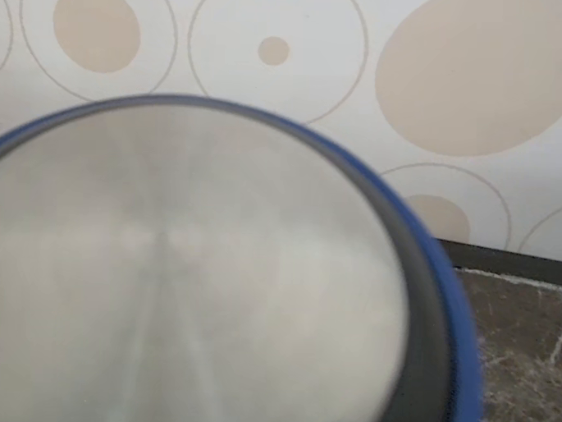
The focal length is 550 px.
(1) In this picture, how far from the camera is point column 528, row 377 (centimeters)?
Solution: 32.7 centimeters.
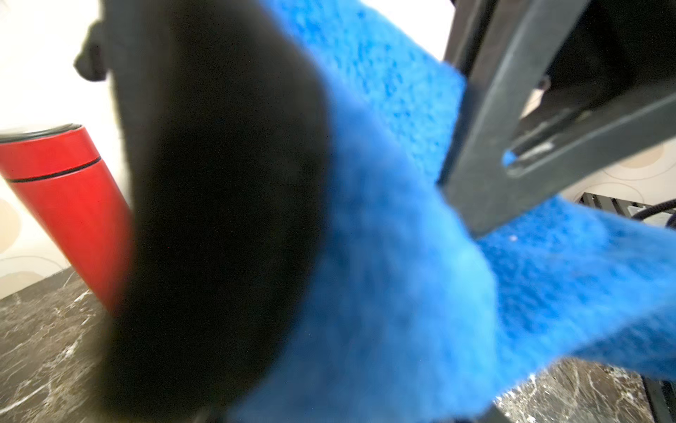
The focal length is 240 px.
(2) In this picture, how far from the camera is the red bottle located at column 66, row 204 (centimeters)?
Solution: 21.2 centimeters.
